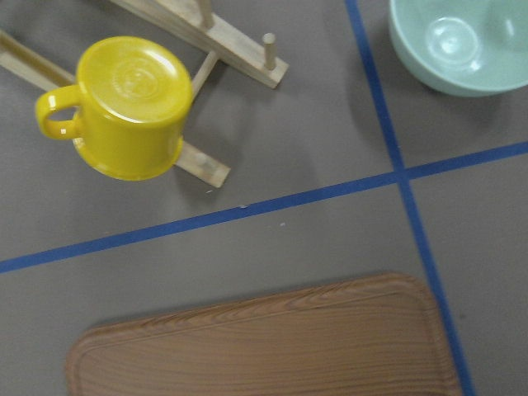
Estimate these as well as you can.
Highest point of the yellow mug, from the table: 11.7 centimetres.
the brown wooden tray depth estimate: 29.5 centimetres.
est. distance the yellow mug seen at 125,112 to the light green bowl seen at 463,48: 27.7 centimetres.
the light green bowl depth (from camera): 31.9 centimetres.
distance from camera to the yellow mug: 21.5 centimetres.
